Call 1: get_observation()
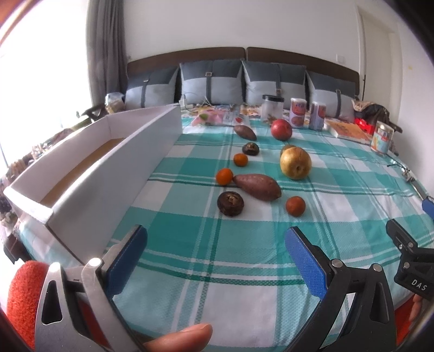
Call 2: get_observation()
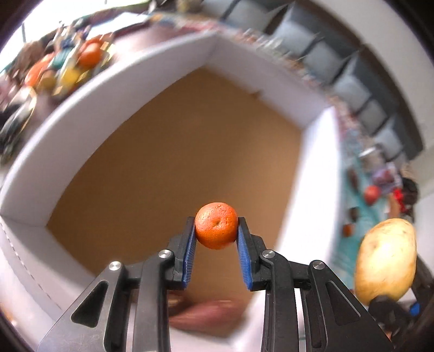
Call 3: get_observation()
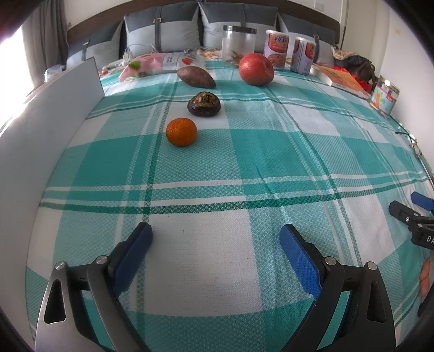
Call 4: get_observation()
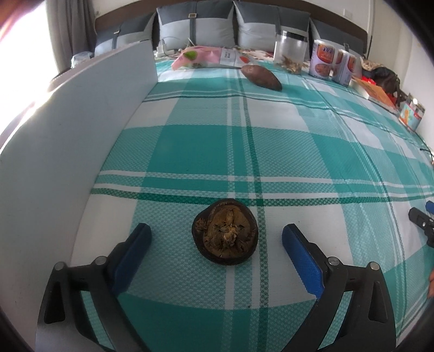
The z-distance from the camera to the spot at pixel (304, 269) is 0.073 m.
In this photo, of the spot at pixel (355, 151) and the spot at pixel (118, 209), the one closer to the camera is the spot at pixel (118, 209).
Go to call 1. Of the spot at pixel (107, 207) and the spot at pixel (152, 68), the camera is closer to the spot at pixel (107, 207).
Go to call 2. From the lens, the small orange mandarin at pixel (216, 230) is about 0.106 m away.
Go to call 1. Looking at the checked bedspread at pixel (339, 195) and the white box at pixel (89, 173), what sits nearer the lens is the white box.
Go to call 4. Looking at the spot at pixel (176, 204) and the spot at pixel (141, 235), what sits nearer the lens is the spot at pixel (141, 235).
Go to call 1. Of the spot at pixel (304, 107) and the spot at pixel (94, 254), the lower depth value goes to the spot at pixel (94, 254).
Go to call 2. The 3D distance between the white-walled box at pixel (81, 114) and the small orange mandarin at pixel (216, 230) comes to 0.177 m.
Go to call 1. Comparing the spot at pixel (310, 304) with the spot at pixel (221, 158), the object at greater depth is the spot at pixel (221, 158).
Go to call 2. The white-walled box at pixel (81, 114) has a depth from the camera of 0.126 m.
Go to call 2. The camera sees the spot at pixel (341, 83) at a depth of 0.822 m.
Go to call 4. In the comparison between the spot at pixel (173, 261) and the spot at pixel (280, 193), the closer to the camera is the spot at pixel (173, 261).
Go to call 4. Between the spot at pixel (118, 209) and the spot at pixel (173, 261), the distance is 0.066 m.
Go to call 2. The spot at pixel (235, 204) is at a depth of 0.225 m.
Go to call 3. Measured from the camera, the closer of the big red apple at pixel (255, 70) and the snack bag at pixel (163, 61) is the big red apple.
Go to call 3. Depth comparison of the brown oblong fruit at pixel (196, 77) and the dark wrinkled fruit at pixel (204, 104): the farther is the brown oblong fruit.
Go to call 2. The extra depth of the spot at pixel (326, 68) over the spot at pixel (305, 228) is 0.612 m.
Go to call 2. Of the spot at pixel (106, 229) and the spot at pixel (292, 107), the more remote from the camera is the spot at pixel (292, 107).
